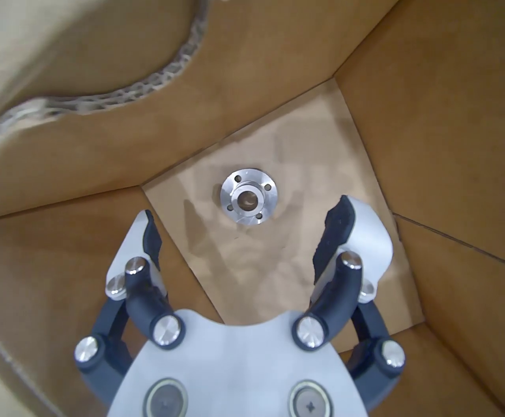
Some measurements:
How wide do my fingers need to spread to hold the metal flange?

5.5 cm

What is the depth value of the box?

9.9 cm

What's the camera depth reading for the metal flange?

18.4 cm

